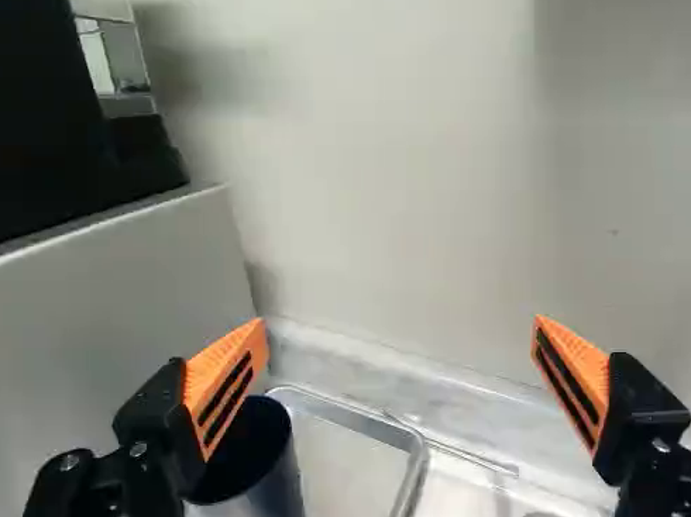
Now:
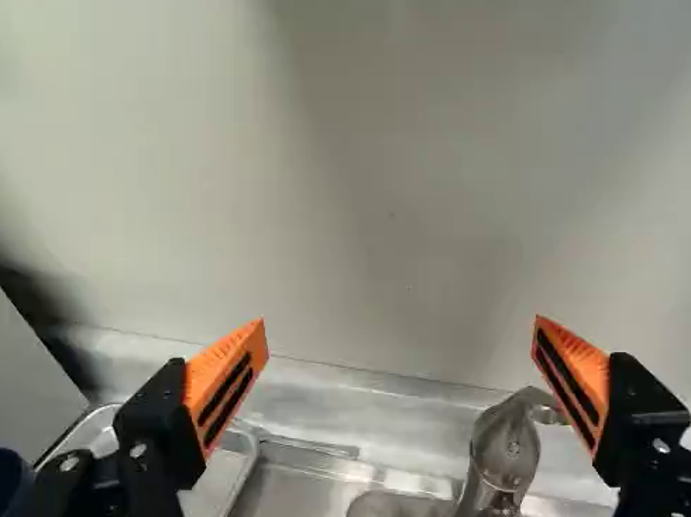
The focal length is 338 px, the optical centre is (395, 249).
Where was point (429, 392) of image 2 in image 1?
hidden
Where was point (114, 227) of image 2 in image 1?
[336, 229]
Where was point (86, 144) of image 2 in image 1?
[340, 160]
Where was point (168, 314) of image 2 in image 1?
[353, 311]
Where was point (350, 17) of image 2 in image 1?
[619, 63]
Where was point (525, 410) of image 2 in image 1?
out of view
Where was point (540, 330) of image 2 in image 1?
on the gripper
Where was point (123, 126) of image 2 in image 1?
[379, 146]
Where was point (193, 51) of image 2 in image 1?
[465, 89]
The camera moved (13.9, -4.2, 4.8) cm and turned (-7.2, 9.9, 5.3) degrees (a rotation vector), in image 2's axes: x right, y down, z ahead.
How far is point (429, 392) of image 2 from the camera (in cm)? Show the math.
Same point in image 1: hidden, so can't triangulate
Depth by eye ≈ 37.1 cm
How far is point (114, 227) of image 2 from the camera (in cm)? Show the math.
Same point in image 1: (336, 229)
Lens distortion: small
With the camera's turn undone = (336, 229) rotated by (7.2, -9.9, -5.3) degrees = (268, 193)
Parallax in x = 268 − 114 = 154 px
Pixels from centre = 268 − 395 = -127 px
Depth = (focal length × move right − pixels from centre × move ahead) ÷ parallax = (338 × 13.9 − (-127) × 4.8) ÷ 154 = (4698.2 − (-609.6)) ÷ 154 = 5307.8 ÷ 154 = 34.5 cm
